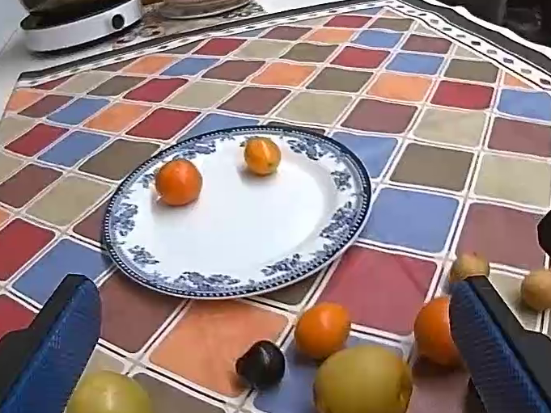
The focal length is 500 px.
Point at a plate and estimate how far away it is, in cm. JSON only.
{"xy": [256, 234], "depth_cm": 37.6}
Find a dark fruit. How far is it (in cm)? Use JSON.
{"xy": [260, 366], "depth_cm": 25.4}
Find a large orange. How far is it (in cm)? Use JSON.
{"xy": [435, 344], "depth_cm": 24.5}
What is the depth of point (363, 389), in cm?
21.3
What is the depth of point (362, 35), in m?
0.732
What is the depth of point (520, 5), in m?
2.146
